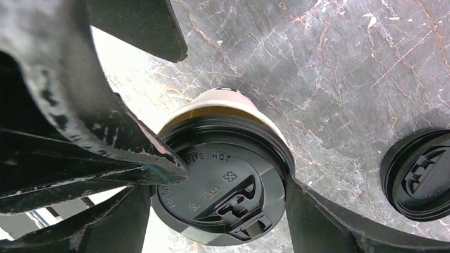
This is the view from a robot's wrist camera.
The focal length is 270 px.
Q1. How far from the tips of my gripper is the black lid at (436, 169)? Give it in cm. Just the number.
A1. 23.4

